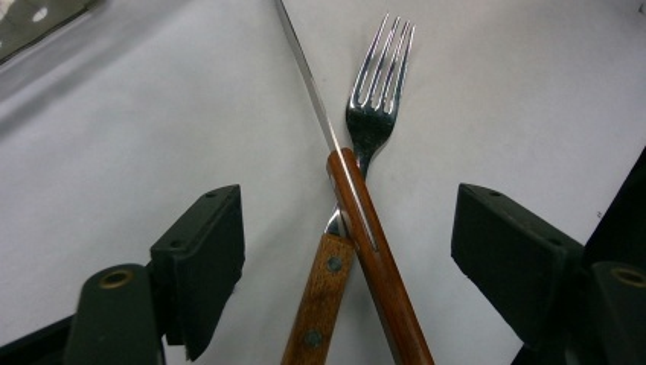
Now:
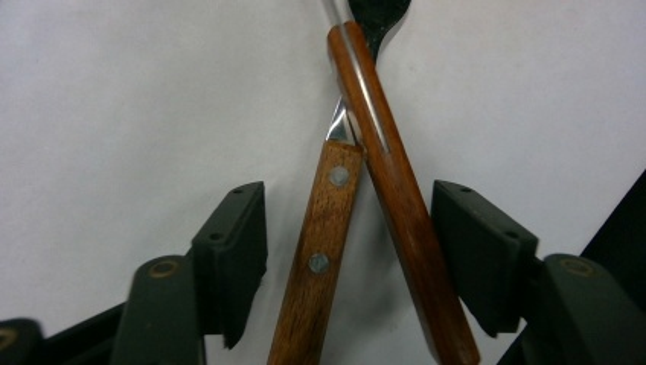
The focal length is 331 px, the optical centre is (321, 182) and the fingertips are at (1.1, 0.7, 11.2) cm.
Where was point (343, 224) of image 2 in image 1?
[335, 304]
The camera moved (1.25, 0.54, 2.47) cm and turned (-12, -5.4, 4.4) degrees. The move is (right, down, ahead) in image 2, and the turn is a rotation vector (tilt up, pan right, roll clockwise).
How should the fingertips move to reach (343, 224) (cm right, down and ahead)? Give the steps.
In image 1: (335, 304)
Lens distortion: small
Without the rotation = (335, 304) rotated by (12, 5.4, -4.4) degrees = (371, 228)
Disparity in x = 371 - 343 = 28 px
Pixels from centre = 371 - 321 = 50 px
Depth = (focal length · move right - pixels from centre · move ahead) / disparity = (331 · 1.25 - 50 · 2.47) / 28 = (413.75 - 123.5) / 28 = 290.25 / 28 = 10.4 cm
Right of the camera = (x - centre x) · depth / focal length = (343 - 321) · 10.4 / 331 = 0.7 cm
Down from the camera = (y - centre y) · depth / focal length = (224 - 182) · 10.4 / 331 = 1.3 cm
Offset = (right, down, depth) - fingertips = (0.7, 1.3, 10.4) - (1.1, 0.7, 11.2) = (-0.4, 0.6, -0.8) cm
Would closing now pinch that exact spot? yes
